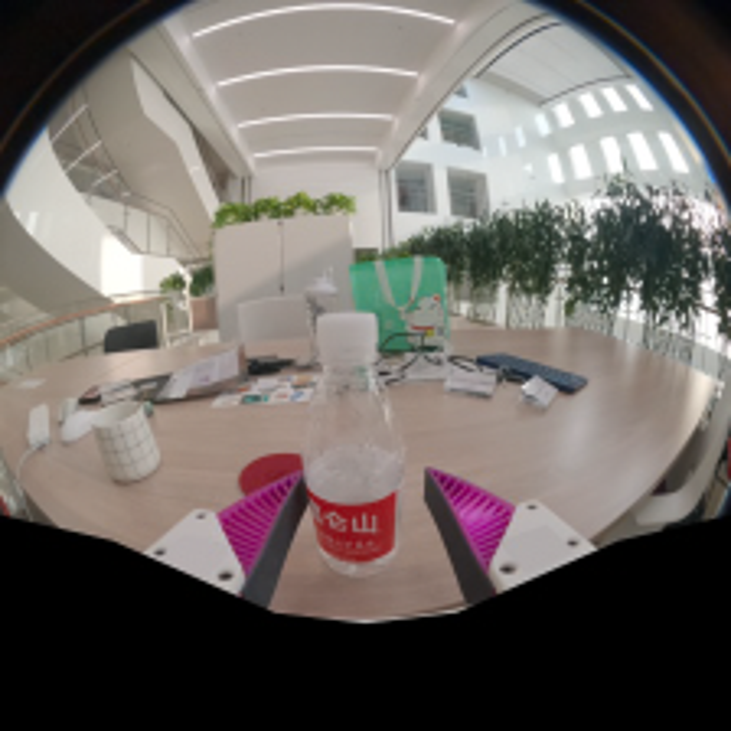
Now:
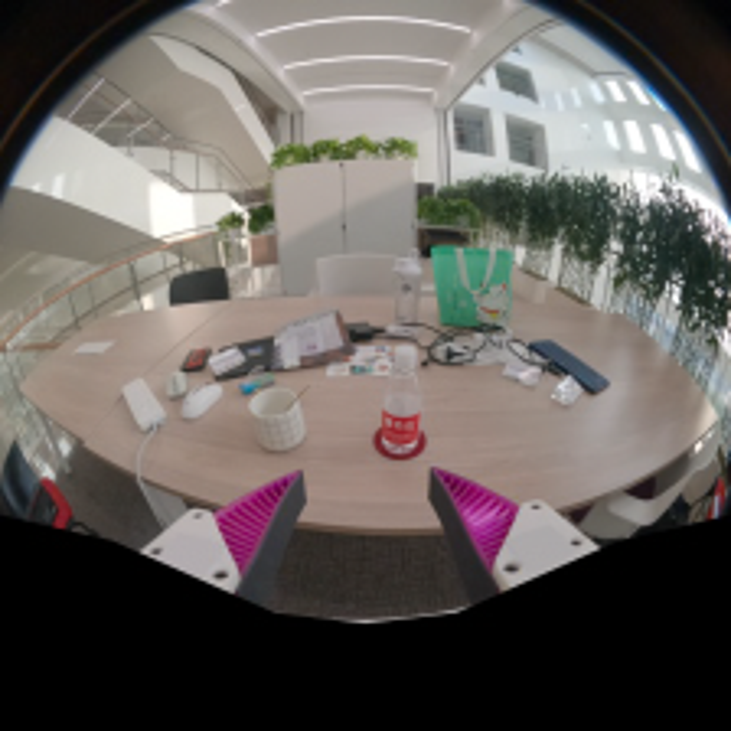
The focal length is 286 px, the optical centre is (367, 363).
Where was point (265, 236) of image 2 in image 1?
[206, 299]
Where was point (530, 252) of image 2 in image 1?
[474, 301]
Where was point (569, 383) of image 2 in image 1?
[538, 385]
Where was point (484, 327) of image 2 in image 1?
[417, 348]
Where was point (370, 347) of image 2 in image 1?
[273, 378]
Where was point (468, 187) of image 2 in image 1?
[409, 245]
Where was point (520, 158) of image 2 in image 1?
[461, 212]
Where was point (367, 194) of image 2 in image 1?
[304, 252]
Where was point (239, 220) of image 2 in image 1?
[181, 282]
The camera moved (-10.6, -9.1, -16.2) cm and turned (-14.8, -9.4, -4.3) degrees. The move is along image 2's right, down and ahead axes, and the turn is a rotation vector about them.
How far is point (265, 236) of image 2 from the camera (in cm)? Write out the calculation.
Same point in image 1: (206, 299)
Lens distortion: too large to triangulate
Depth by eye: about 288.1 cm
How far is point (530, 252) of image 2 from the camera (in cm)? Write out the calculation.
Same point in image 1: (474, 301)
Lens distortion: too large to triangulate
Depth by eye: about 331.6 cm
